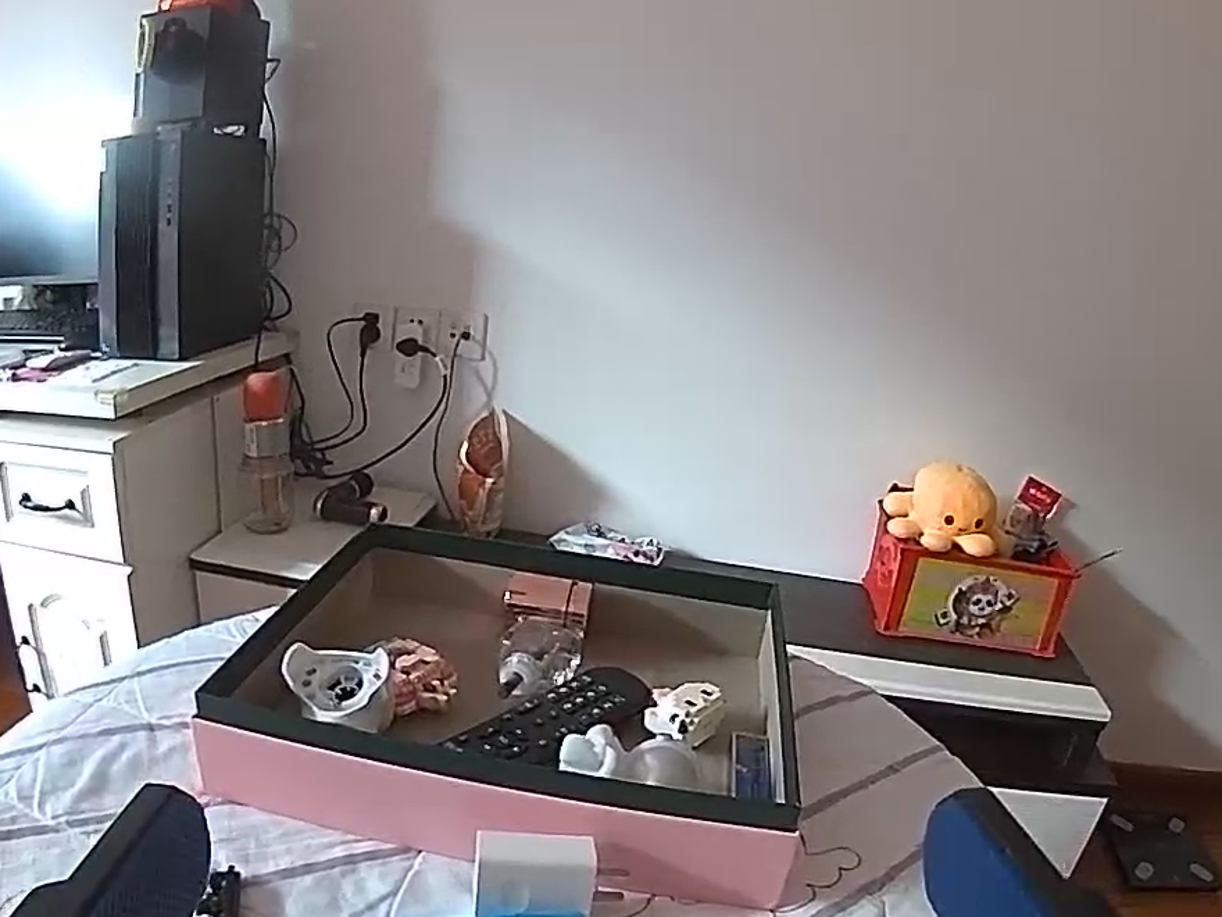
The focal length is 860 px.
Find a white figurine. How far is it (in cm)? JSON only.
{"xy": [688, 714], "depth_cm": 44.3}
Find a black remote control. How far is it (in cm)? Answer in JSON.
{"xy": [595, 695], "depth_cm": 46.2}
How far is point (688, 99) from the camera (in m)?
1.252
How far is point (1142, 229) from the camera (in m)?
1.165
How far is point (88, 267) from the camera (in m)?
1.366
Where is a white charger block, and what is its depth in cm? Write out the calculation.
Location: (525, 871)
Edges: (475, 872), (595, 879)
Span in the image = √((595 − 475)² + (879 − 872)²) = 120 px
Physical span ≈ 4.8 cm
Distance from the camera = focal length × physical span ÷ span in the image = 860 × 4.8 ÷ 120 = 34.4 cm
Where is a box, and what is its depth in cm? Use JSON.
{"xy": [672, 627], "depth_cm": 55.7}
